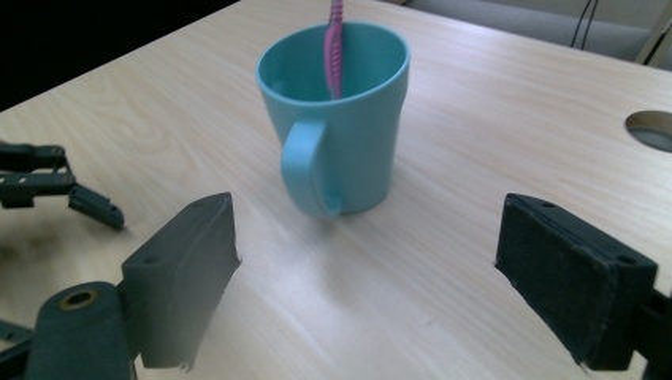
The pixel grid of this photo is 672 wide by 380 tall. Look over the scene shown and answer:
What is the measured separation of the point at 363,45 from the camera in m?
0.223

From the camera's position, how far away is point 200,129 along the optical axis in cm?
33.6

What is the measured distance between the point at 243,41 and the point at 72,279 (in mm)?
338

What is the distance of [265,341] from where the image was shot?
0.637 feet

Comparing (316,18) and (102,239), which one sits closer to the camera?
(102,239)

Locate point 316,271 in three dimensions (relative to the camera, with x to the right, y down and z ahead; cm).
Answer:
(-1.2, 5.2, 21.9)

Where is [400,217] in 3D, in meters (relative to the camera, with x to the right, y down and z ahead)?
(0.045, 0.020, 0.238)

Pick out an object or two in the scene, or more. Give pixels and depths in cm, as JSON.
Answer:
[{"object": "mug", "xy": [336, 119], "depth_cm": 17.1}]

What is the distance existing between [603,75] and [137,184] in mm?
429

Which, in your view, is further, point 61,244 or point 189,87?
point 189,87

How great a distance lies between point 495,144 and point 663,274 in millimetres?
129

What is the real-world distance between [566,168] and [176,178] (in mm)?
306

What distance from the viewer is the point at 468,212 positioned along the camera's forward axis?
234 mm

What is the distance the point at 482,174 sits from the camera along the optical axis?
10.02 inches

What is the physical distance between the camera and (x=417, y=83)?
34.2cm

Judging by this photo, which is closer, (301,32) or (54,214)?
(301,32)

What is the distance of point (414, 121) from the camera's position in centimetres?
30.4

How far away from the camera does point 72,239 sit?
26.2 cm
